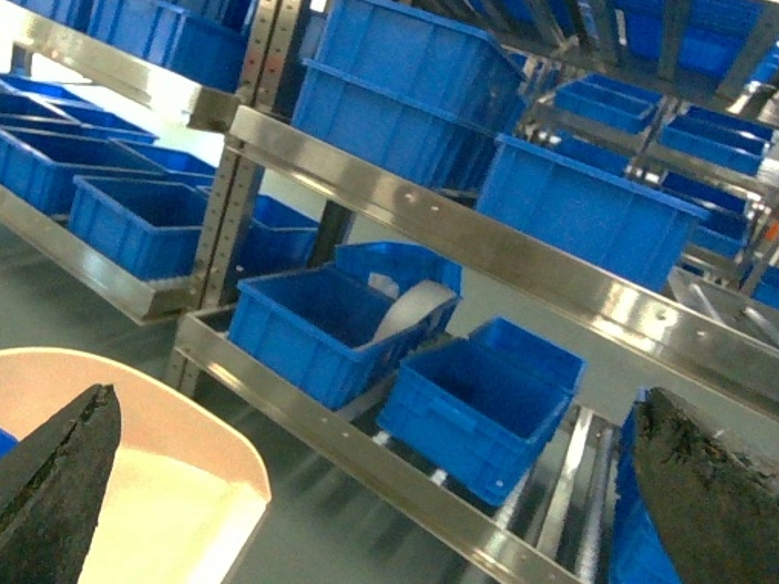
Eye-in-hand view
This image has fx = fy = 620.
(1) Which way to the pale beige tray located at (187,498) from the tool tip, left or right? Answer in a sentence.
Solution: For alignment with the pale beige tray located at (187,498), the direction of travel is left.
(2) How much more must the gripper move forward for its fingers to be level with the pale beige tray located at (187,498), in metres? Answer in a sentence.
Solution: Along where the gripper points, the separation between its tips and the pale beige tray located at (187,498) is 0.128 metres.
